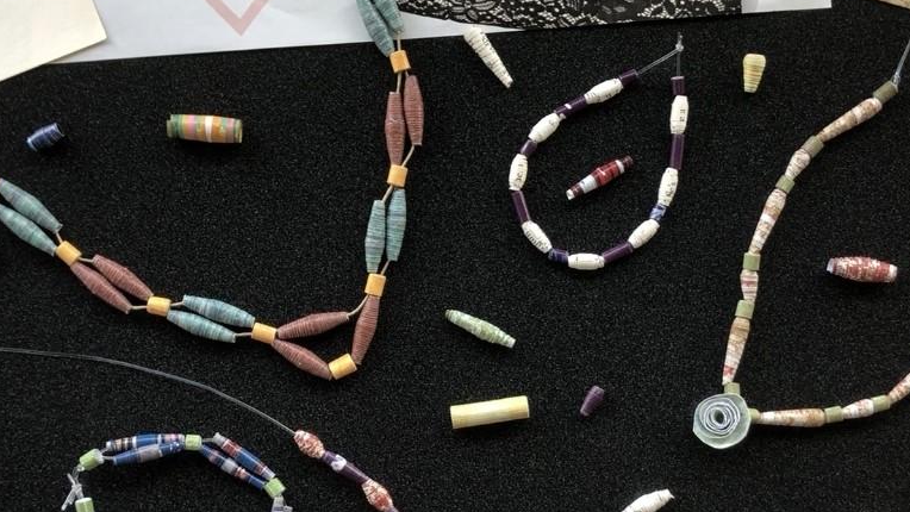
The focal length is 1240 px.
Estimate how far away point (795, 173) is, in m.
0.41
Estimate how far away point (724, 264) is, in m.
0.41
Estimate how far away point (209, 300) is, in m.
0.41
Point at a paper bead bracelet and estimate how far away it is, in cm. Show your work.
Position in the image: (661, 192)
Endpoints: (540, 251), (680, 43)
Apparent size = sqrt((680 - 540)^2 + (251 - 43)^2) = 251 px
Real size ≈ 8.3 cm
Distance = focal length * real size / apparent size = 1240 * 8.3 / 251 = 41.0 cm
